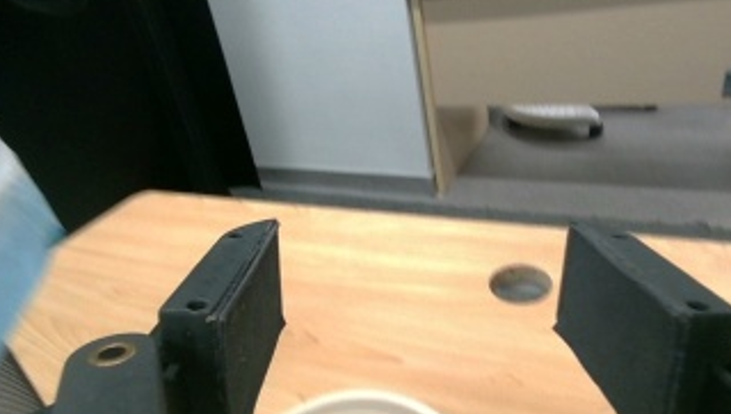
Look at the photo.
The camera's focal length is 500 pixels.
Compute the depth of the point at (407, 165) in camera coordinates. Use a full sentence. Answer: In camera coordinates, the point at (407, 165) has a depth of 1.77 m.
Distance of the point at (622, 149) relative to the point at (81, 5)? Use a full sentence. Answer: From the point at (81, 5) to the point at (622, 149) it is 1.83 m.
So how far away from us is the point at (501, 323) in this picture? Use a full sentence. Answer: The image puts the point at (501, 323) at a depth of 0.37 m.
distance camera the point at (515, 392)
Use a full sentence. Answer: The distance from the camera to the point at (515, 392) is 0.31 m.
Looking at this photo, is the point at (622, 149) farther from the camera than the point at (519, 72)? Yes or no? Answer: yes
What's the spatial distance between the point at (501, 323) and the point at (515, 392)? Use a full sentence. Answer: Between the point at (501, 323) and the point at (515, 392), the distance is 0.06 m.
Could you estimate how far the point at (81, 5) is from the camera? Use a full sentence. Answer: The camera is separated from the point at (81, 5) by 1.47 m.
From where this photo was taken, how far away is the point at (110, 321)? Use a full sentence. Answer: From the lens, the point at (110, 321) is about 0.47 m away.
